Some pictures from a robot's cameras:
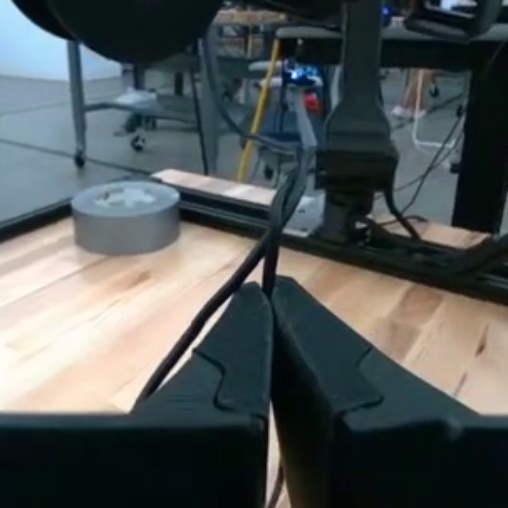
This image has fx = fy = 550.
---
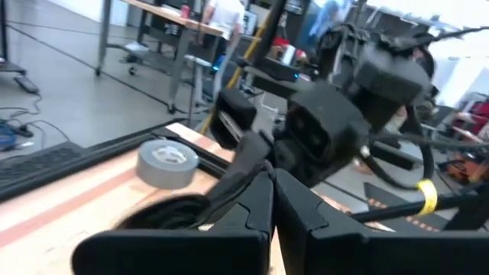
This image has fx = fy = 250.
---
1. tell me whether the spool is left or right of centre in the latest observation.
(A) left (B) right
A
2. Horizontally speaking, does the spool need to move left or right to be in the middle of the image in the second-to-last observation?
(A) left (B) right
B
